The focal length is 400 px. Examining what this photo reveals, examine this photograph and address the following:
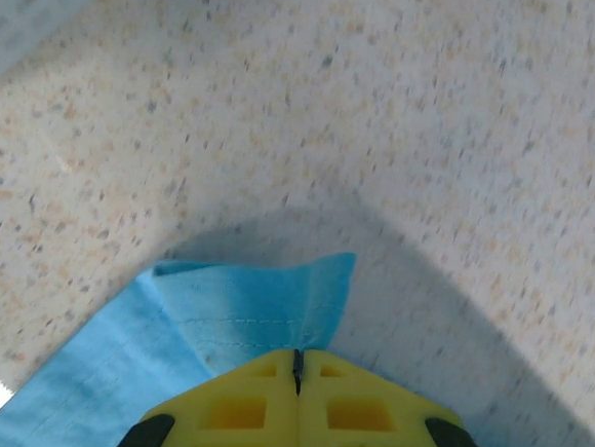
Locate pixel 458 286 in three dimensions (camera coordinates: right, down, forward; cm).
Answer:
(6.7, 2.6, 16.7)

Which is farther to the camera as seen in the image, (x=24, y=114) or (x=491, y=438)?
(x=491, y=438)

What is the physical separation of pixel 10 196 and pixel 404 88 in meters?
0.154

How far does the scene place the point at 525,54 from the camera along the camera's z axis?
175 mm

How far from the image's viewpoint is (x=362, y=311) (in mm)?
160

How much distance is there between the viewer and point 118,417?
14.2 cm

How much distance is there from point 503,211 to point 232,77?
0.125m

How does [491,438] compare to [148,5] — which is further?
[491,438]

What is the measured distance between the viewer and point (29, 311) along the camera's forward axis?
13.9 cm

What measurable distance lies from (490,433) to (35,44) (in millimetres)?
232

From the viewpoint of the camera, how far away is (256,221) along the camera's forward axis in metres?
0.153

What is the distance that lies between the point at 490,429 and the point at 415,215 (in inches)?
3.84

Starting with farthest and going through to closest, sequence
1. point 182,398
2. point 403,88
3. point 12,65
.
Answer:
1. point 403,88
2. point 12,65
3. point 182,398

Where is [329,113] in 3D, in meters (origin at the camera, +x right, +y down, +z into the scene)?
(0.013, -0.043, 0.158)

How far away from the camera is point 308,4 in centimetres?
15.8

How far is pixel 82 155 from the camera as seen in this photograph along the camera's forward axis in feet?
0.468

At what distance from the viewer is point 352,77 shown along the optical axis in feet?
0.526

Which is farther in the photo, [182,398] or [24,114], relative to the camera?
[24,114]

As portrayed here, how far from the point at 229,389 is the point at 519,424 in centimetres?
15.9

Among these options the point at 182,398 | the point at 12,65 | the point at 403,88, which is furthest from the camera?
the point at 403,88

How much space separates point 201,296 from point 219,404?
75mm

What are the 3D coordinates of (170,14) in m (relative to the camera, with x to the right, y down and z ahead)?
(-0.047, -0.078, 0.148)

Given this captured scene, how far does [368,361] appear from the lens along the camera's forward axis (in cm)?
16.0
